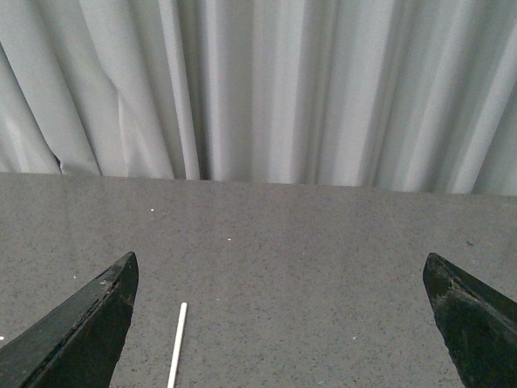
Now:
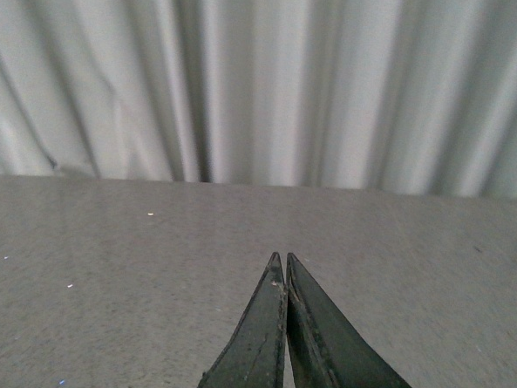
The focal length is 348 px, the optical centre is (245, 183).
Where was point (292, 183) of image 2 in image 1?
[290, 180]
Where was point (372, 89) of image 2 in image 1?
[367, 88]
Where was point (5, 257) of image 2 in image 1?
[12, 250]
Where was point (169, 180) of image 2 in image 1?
[170, 178]
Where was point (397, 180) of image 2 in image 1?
[392, 178]
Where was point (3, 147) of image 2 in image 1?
[8, 145]
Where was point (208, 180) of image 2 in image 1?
[208, 177]
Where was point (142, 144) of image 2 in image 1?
[144, 142]
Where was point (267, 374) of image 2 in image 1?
on the gripper
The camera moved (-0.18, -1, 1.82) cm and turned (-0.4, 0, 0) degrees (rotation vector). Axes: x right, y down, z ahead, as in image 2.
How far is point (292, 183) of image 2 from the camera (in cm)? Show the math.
Match in image 1: (290, 180)
Lens distortion: small
Without the rotation = (290, 180) rotated by (0.4, 0, 0) degrees = (290, 178)
Shift in y = 178 − 183 = -5 px, too small to triangulate
Estimated depth ≈ 67.6 cm
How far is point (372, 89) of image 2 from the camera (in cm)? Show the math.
Match in image 1: (367, 88)
Lens distortion: small
Without the rotation = (367, 88) rotated by (0.4, 0, 0) degrees = (367, 85)
Shift in x = 367 − 372 = -5 px, too small to triangulate
Estimated depth ≈ 57.2 cm
